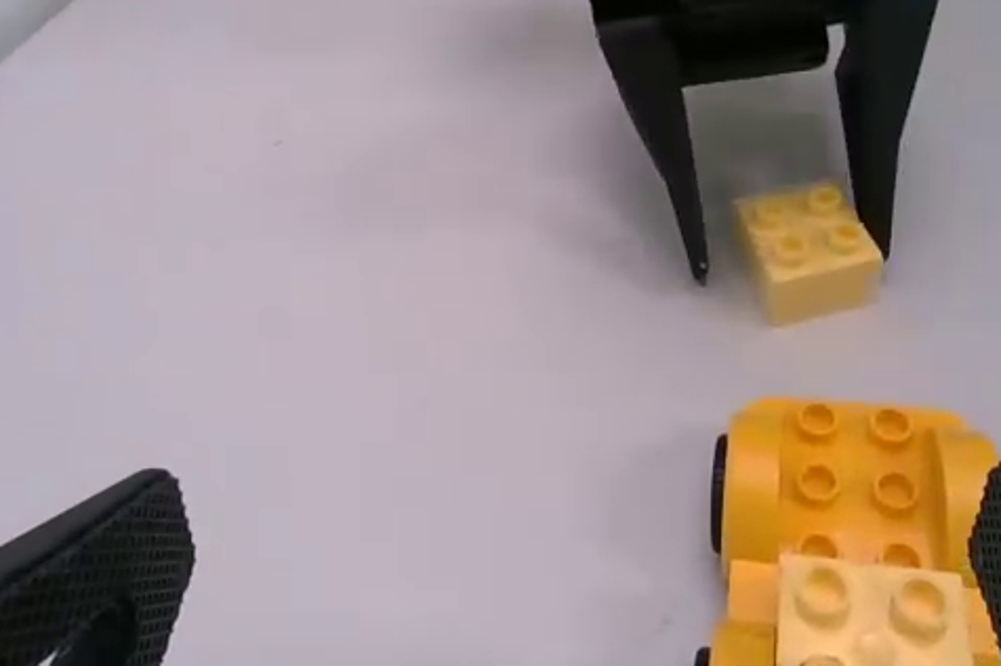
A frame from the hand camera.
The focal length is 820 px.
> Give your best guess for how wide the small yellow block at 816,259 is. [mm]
34 millimeters.
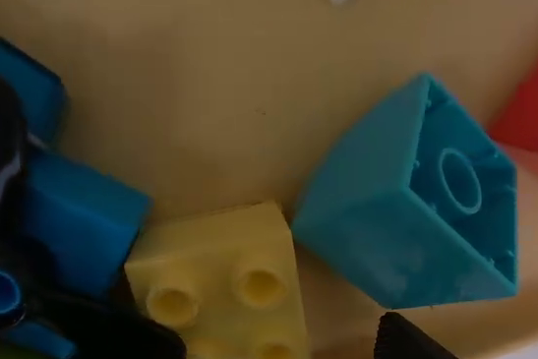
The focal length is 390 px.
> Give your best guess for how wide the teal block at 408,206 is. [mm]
44 millimeters.
